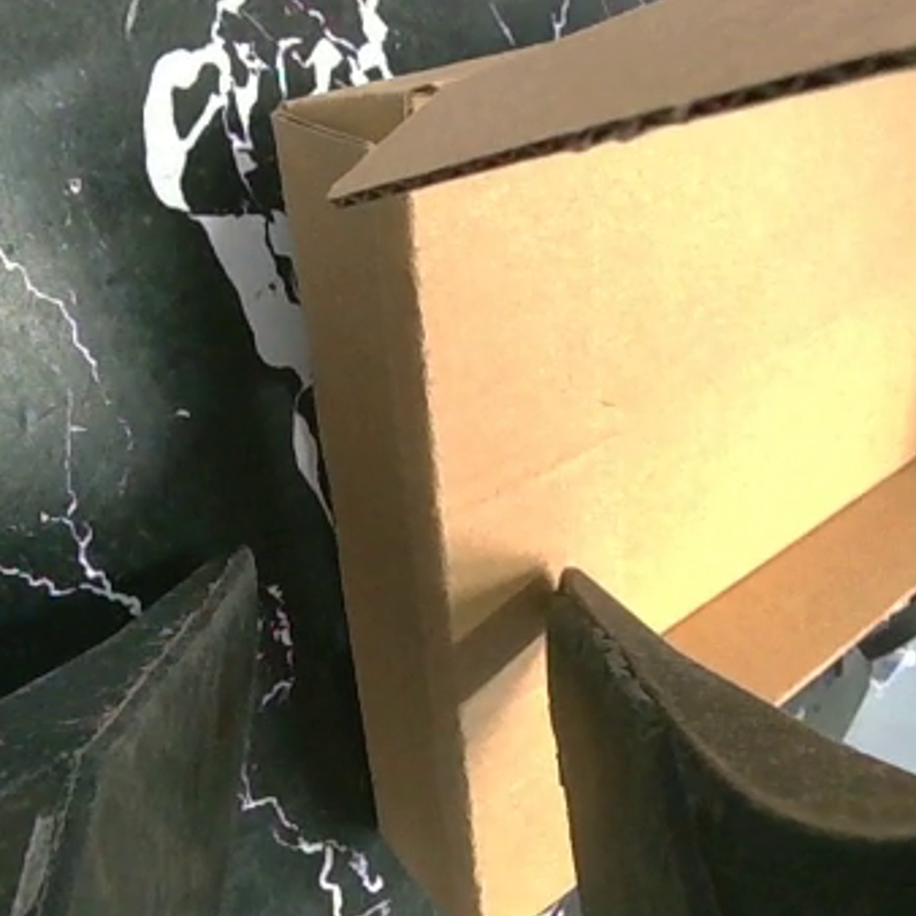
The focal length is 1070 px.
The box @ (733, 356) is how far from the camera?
Approx. 0.211 meters.

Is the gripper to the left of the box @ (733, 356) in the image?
Yes.

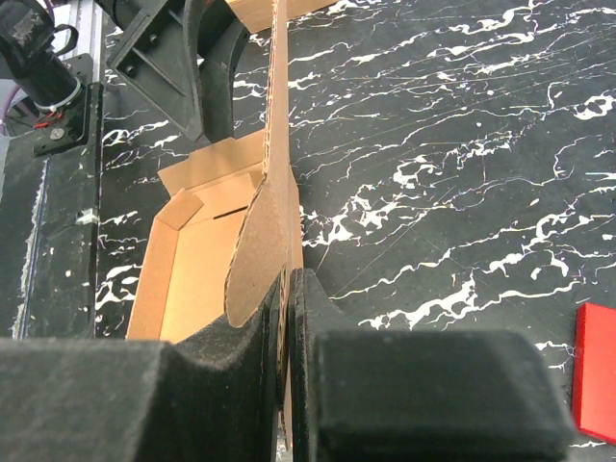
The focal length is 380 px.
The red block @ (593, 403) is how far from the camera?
Approx. 0.237 meters.

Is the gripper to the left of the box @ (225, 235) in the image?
No.

